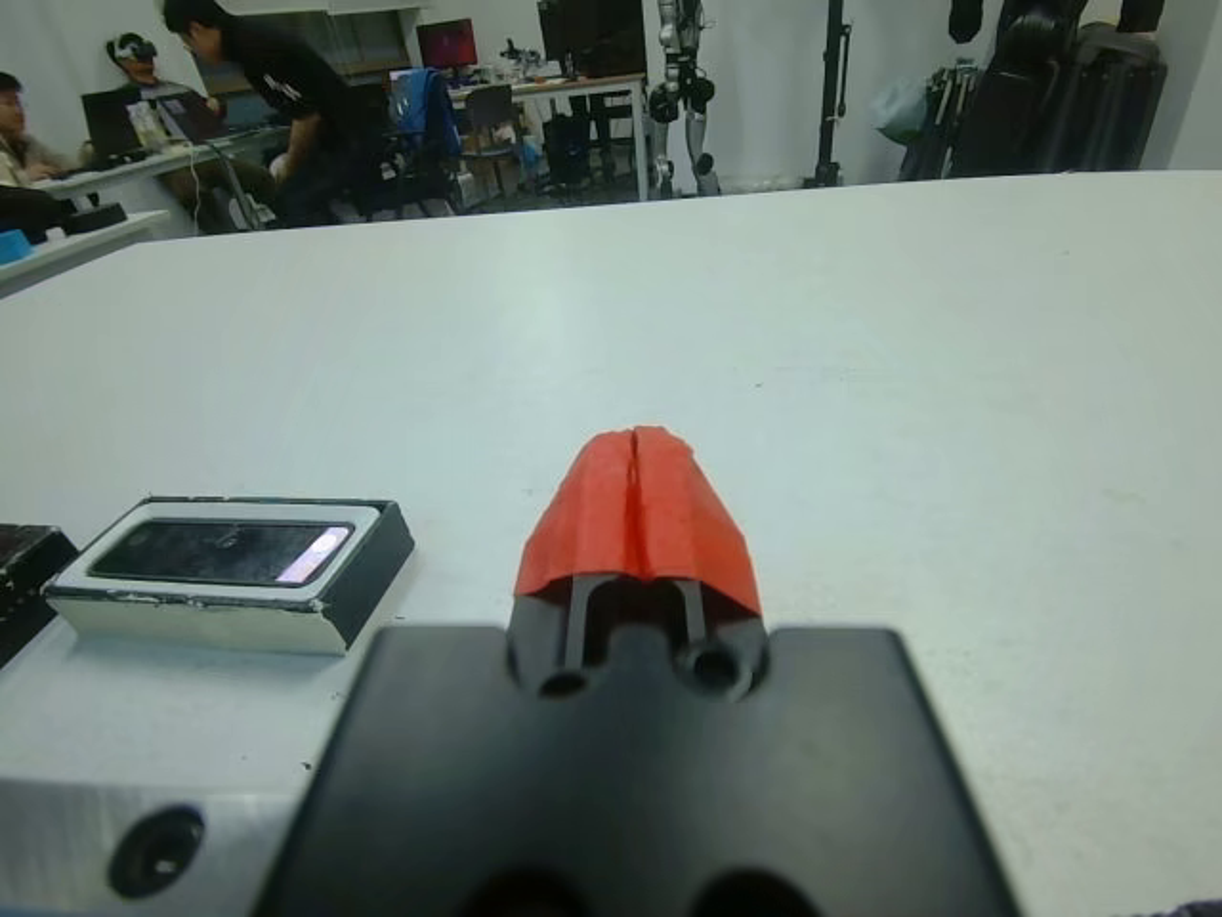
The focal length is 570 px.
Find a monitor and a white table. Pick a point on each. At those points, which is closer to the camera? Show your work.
Monitor: pixel (451, 42), depth ≈ 323.7 cm
White table: pixel (995, 323), depth ≈ 32.5 cm
Comparison: 32.5 < 323.7
Closer: white table
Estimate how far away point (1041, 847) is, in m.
0.111
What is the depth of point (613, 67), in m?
2.729
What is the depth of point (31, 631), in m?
0.187
